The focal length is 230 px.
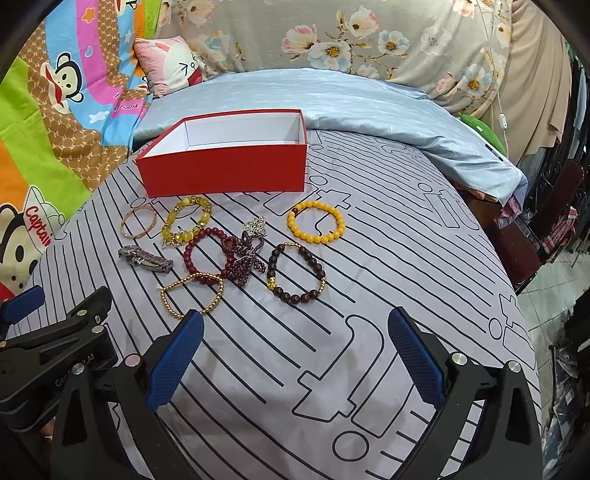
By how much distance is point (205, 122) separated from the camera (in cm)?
36.2

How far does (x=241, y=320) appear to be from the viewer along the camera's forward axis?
0.176 m

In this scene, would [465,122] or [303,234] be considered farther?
[465,122]

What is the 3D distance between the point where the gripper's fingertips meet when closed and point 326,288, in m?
0.074

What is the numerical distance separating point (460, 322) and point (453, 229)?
138 mm

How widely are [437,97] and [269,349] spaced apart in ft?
4.593

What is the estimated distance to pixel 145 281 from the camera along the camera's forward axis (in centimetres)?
19.3

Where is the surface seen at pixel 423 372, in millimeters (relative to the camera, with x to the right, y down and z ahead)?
(49, 48, 69)

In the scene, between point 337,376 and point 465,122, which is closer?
point 337,376

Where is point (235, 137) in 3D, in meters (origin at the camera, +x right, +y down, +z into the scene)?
(-0.116, -0.211, 0.391)

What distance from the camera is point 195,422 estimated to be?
11.5cm

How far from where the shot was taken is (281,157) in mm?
249

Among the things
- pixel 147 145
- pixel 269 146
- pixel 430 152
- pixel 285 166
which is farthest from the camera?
pixel 430 152

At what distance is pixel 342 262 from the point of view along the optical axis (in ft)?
0.716

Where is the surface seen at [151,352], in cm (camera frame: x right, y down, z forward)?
(-5.7, 4.1, 6.9)

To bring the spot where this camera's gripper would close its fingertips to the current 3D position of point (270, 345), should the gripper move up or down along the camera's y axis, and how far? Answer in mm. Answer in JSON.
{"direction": "down", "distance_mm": 38}

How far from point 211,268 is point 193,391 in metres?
0.116

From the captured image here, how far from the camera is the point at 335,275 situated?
20.8cm

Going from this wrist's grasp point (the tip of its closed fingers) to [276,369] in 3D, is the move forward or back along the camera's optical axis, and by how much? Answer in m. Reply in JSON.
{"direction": "forward", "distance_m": 0.020}

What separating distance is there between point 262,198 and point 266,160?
0.048m

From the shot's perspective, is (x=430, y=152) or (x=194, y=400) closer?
(x=194, y=400)

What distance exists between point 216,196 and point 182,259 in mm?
104

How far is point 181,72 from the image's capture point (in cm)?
70.3

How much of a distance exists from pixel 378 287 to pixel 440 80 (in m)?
1.298

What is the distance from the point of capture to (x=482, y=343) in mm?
154

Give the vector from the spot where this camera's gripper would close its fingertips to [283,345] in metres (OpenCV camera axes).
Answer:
(-0.011, 0.037, 0.034)

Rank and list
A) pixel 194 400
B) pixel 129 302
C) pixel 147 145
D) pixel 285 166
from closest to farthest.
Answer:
1. pixel 194 400
2. pixel 129 302
3. pixel 285 166
4. pixel 147 145
